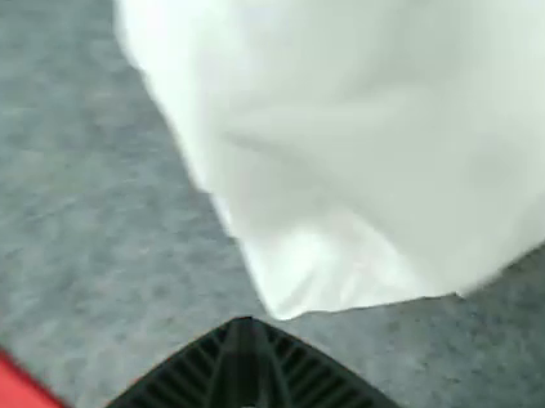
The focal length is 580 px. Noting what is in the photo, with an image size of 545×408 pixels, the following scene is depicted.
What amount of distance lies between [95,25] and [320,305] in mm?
112

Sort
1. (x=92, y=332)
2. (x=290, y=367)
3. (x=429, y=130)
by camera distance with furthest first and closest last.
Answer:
(x=92, y=332) > (x=429, y=130) > (x=290, y=367)

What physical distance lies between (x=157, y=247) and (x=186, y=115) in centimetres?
4.4

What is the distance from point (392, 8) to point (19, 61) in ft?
0.38

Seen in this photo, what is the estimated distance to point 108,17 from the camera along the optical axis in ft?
0.60

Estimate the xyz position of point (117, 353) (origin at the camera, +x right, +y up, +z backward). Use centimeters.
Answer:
(-5.3, -5.1, -19.9)

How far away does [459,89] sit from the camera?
173mm

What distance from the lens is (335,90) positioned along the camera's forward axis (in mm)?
177

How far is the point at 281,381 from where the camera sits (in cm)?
10.8

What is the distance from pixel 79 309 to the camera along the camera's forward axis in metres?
0.20

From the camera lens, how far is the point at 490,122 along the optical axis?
17.3cm

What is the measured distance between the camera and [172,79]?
0.18 meters

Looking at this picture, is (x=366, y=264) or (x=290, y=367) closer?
(x=290, y=367)

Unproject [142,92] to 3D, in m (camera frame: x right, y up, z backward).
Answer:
(-0.041, 0.035, -0.186)

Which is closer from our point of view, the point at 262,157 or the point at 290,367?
the point at 290,367

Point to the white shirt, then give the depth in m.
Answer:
(419, 119), 0.175 m

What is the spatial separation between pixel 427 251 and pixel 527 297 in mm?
35

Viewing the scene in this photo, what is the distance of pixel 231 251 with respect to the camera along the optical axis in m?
0.19
